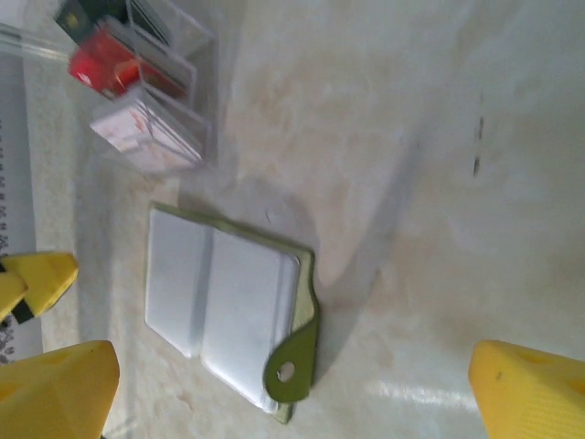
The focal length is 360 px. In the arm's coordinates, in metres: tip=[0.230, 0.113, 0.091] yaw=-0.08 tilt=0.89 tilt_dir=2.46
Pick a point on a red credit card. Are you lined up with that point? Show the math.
Red credit card: pixel (104, 64)
Going straight down, the gripper lands at: (428, 308)
Offset right in the picture ≈ -0.186 m
Offset up in the picture ≈ 0.140 m
Picture right, in the arm's axes = (cos(yaw), sin(yaw)) = (cos(-0.08), sin(-0.08)) = (0.997, -0.080)
Picture up, in the arm's axes = (-sin(yaw), cos(yaw)) = (0.080, 0.997)
Move = offset right × picture right + offset up × picture up = -0.186 × (0.997, -0.080) + 0.140 × (0.080, 0.997) = (-0.174, 0.154) m
New position = tip + move = (0.230, 0.113) + (-0.174, 0.154) = (0.056, 0.267) m
Length of the move = √((-0.174)² + 0.154²) = 0.232 m
Lined up (within 0.02 m)? 0.232 ≥ 0.02, so no
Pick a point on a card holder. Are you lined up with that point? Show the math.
Card holder: pixel (232, 301)
Going straight down, the gripper lands at: (428, 308)
Offset right in the picture ≈ -0.121 m
Offset up in the picture ≈ -0.014 m
Picture right, in the arm's axes = (cos(yaw), sin(yaw)) = (cos(-0.08), sin(-0.08)) = (0.997, -0.080)
Picture up, in the arm's axes = (-sin(yaw), cos(yaw)) = (0.080, 0.997)
Move = offset right × picture right + offset up × picture up = -0.121 × (0.997, -0.080) + (-0.014) × (0.080, 0.997) = (-0.122, -0.004) m
New position = tip + move = (0.230, 0.113) + (-0.122, -0.004) = (0.108, 0.109) m
Length of the move = √((-0.122)² + (-0.004)²) = 0.122 m
Lined up (within 0.02 m)? 0.122 ≥ 0.02, so no
